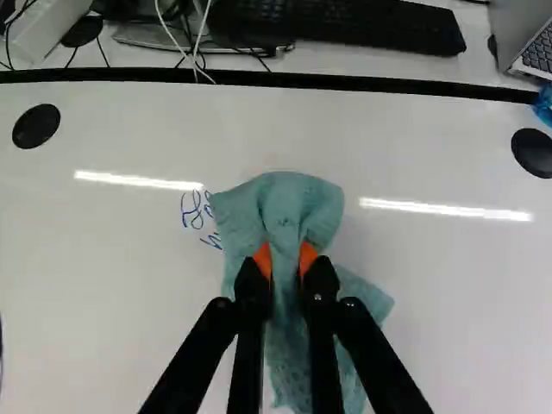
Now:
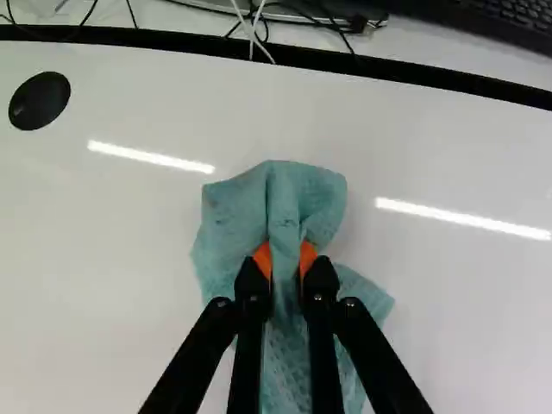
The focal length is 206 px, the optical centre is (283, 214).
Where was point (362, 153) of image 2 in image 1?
[279, 141]
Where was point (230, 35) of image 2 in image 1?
[179, 66]
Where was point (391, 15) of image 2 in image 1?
[297, 41]
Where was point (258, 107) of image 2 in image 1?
[202, 115]
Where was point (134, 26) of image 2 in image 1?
[106, 65]
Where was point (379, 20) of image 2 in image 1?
[286, 45]
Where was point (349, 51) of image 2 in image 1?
[267, 70]
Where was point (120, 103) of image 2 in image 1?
[99, 122]
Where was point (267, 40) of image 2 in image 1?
[206, 67]
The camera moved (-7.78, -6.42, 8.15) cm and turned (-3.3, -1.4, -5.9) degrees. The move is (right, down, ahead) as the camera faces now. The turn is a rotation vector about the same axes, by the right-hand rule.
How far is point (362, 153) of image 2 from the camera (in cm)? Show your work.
Match in image 1: (279, 141)
Lens distortion: small
Without the rotation = (279, 141) rotated by (3.3, 1.4, 5.9) degrees = (292, 128)
Disparity in x = 292 - 362 = -70 px
Pixels from centre = 292 - 283 = 9 px
Depth = (focal length * move right - pixels from centre * move ahead) / disparity = (206 * (-7.78) - 9 * 8.15) / (-70) = (-1602.68 - 73.35) / (-70) = -1676.03 / (-70) = 23.9 cm
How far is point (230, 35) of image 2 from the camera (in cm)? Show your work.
Match in image 1: (179, 66)
Lens distortion: small
Without the rotation = (179, 66) rotated by (3.3, 1.4, 5.9) degrees = (197, 39)
Disparity in x = 197 - 230 = -33 px
Pixels from centre = 197 - 283 = -86 px
Depth = (focal length * move right - pixels from centre * move ahead) / disparity = (206 * (-7.78) - (-86) * 8.15) / (-33) = (-1602.68 - (-700.9)) / (-33) = -901.78 / (-33) = 27.3 cm
